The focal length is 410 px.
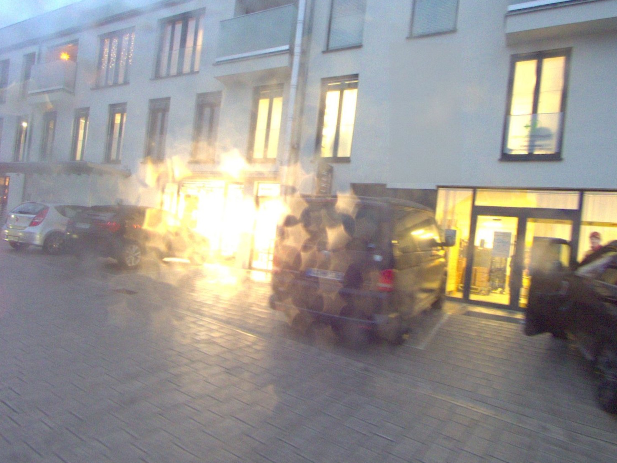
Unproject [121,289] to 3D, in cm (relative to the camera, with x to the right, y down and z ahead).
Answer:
(-354, 105, 750)

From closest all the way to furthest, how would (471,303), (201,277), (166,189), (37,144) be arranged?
1. (201,277)
2. (471,303)
3. (166,189)
4. (37,144)

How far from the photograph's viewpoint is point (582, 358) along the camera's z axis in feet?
19.2

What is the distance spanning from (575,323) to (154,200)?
1361 centimetres

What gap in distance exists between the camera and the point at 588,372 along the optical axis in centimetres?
537

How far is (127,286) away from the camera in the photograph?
25.5 feet

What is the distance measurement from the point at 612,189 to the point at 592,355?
5.53 m

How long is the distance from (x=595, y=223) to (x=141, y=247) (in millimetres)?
10418

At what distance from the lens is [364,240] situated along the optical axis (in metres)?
5.32

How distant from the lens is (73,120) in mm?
18173

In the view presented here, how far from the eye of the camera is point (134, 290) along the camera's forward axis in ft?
24.6

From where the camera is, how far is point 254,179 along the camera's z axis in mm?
13266

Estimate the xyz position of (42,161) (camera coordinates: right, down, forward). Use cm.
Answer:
(-1305, -330, 1936)

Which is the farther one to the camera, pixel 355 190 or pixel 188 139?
pixel 188 139

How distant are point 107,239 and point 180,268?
89.1 inches

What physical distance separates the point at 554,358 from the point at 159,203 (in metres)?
13.4

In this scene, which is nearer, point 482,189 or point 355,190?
point 482,189

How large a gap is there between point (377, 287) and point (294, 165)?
804 cm

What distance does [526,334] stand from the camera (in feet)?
22.2

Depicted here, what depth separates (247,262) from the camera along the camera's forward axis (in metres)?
13.2

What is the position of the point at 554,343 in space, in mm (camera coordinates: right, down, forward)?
(3699, 1636, 6470)

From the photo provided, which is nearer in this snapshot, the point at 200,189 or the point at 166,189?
the point at 200,189

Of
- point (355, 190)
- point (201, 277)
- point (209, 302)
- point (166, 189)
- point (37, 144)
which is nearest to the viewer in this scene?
point (209, 302)
